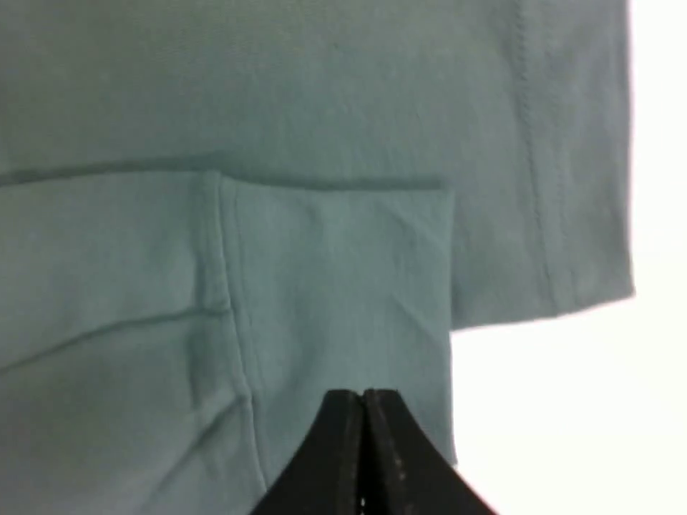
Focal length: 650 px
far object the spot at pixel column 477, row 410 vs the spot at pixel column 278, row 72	the spot at pixel column 477, row 410
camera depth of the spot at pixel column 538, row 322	203 mm
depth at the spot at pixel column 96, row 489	198 mm
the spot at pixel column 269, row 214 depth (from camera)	176 mm
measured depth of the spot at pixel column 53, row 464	193 mm
